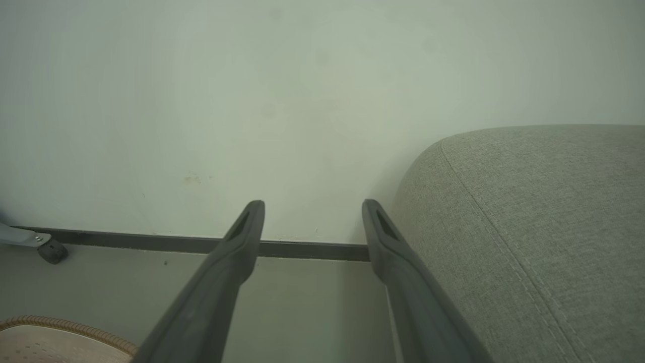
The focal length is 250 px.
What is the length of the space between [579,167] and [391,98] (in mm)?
235

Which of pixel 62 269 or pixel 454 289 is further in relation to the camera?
pixel 62 269

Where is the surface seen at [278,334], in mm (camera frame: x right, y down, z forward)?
(-81, 241, 437)

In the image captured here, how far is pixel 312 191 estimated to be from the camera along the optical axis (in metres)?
0.47

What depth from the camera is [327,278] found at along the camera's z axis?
0.53 m

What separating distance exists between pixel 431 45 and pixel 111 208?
0.71 metres

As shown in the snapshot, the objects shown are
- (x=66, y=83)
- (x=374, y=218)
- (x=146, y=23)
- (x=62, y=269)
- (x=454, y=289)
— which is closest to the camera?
(x=374, y=218)

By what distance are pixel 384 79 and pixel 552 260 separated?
11.57 inches

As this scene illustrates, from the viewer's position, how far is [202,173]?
1.541ft

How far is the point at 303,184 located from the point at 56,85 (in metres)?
0.46

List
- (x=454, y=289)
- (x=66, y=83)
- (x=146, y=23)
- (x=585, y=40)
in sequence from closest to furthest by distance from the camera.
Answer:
(x=454, y=289) → (x=585, y=40) → (x=146, y=23) → (x=66, y=83)

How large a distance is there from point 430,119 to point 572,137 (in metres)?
0.17

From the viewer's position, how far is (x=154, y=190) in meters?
0.51

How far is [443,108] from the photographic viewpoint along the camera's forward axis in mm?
354

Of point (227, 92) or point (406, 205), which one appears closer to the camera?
point (406, 205)

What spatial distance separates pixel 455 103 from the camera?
1.143 ft

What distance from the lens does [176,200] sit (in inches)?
20.37

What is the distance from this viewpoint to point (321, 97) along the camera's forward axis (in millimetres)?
365

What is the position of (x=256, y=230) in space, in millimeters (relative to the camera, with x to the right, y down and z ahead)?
(-27, 12, 99)

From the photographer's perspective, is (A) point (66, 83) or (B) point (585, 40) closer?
(B) point (585, 40)

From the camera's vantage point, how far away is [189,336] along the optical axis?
58mm

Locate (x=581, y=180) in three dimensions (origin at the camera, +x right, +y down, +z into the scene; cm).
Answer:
(18.4, -1.4, 16.9)

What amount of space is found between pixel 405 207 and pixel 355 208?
190 millimetres
